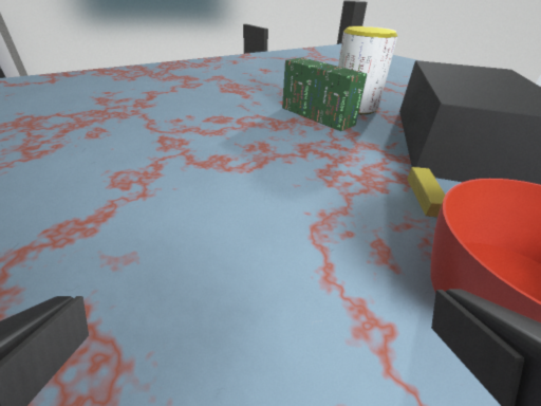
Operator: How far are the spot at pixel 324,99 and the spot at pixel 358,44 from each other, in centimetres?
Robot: about 8.7 centimeters
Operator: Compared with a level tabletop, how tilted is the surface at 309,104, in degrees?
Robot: about 90°
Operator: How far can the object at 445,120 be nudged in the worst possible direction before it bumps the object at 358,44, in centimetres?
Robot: about 3.3 centimeters
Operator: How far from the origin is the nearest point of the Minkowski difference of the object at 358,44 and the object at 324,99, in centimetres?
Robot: about 2.6 centimeters
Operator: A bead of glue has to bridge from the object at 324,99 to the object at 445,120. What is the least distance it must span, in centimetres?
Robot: about 6.5 centimeters
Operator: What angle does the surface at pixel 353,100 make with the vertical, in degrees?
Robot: about 0°
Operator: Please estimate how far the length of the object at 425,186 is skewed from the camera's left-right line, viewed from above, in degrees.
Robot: about 84°
